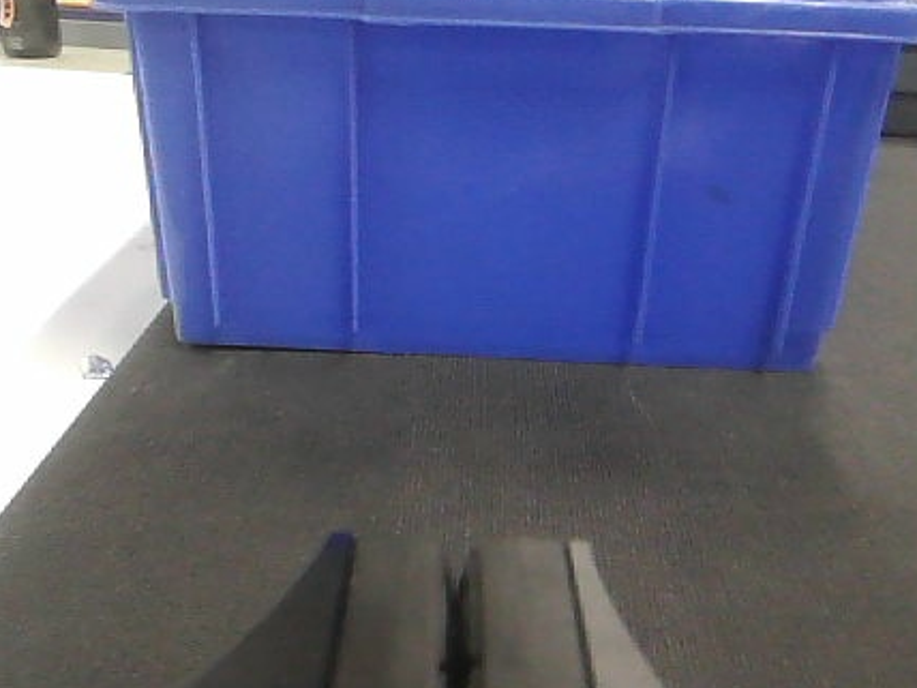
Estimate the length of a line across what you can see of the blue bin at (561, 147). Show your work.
Real size ~ 32.1 cm
Endpoints: (144, 129), (871, 162)
Size in pixels = sqrt((871 - 144)**2 + (162 - 129)**2) = 728 px
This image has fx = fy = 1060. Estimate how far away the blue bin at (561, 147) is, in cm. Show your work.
Depth = focal length * real size / size in pixels = 1060 * 32.1 / 728 = 46.7 cm
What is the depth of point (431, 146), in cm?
46.5
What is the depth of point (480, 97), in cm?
45.5
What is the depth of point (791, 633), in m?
0.332
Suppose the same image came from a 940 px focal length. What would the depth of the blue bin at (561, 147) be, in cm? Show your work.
Depth = focal length * real size / size in pixels = 940 * 32.1 / 728 = 41.4 cm
